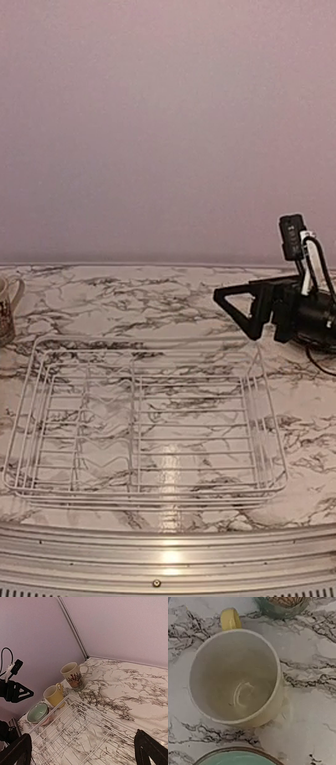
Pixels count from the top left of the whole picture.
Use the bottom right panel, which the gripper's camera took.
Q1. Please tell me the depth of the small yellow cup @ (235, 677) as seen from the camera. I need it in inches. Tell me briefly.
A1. The depth of the small yellow cup @ (235, 677) is 11.5 in.

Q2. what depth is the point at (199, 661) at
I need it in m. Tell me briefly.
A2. From where the picture was taken, the point at (199, 661) is about 0.223 m away.

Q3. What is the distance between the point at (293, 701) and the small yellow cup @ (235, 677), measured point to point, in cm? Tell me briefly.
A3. The straight-line distance between the point at (293, 701) and the small yellow cup @ (235, 677) is 7.3 cm.

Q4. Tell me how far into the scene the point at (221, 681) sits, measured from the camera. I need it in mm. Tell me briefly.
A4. In camera coordinates, the point at (221, 681) has a depth of 270 mm.

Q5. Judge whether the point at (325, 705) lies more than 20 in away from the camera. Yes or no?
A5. No

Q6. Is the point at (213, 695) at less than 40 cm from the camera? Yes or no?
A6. Yes

